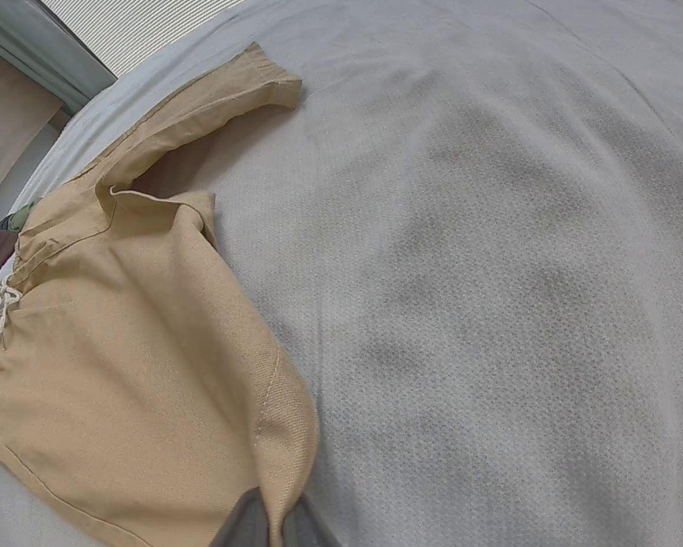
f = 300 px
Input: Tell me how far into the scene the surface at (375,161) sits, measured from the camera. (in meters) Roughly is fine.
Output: ~0.17 m
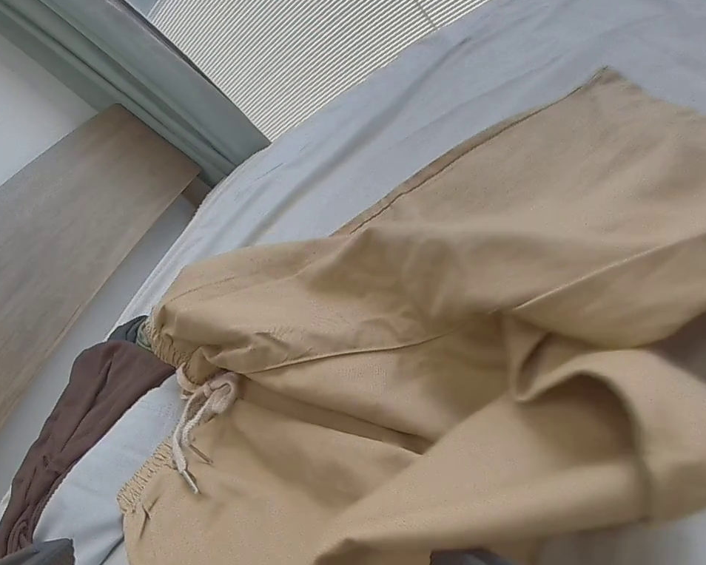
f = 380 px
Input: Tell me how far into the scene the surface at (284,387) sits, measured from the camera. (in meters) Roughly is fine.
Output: ~0.19 m
